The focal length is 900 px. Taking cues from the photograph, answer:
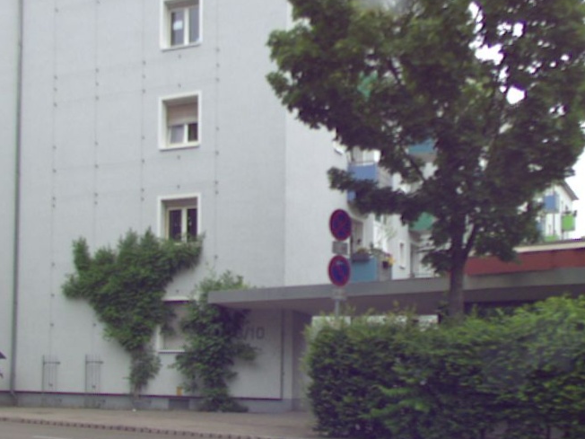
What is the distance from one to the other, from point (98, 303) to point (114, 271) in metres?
1.03

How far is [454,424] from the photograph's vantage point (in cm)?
1444

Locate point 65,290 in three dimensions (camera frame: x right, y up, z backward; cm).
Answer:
(-666, -203, -2600)

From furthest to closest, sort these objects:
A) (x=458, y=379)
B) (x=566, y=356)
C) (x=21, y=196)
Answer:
(x=21, y=196), (x=458, y=379), (x=566, y=356)

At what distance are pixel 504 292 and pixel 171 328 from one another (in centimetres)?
1035

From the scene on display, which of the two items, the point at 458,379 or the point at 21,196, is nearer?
the point at 458,379

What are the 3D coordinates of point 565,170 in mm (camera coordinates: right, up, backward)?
(4714, 792, -15907)

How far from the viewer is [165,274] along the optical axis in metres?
24.6

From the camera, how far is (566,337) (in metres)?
13.5

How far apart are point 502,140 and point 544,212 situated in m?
1.52

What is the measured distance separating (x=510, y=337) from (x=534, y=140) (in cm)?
312

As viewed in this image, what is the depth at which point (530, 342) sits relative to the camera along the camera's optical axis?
13852 mm

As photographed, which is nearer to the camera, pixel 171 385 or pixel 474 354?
pixel 474 354

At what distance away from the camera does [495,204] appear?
17353 mm

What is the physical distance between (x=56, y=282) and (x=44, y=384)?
2966 millimetres

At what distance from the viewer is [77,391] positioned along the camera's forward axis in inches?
1002

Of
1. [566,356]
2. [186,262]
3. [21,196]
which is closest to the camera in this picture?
[566,356]

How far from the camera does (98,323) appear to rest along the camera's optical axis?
83.5ft

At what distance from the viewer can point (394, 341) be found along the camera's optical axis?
1591cm

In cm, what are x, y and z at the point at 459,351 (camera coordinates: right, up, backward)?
(270, -209, -1448)

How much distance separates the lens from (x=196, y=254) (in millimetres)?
24261

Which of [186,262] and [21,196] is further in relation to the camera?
[21,196]

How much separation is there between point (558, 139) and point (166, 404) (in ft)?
42.0
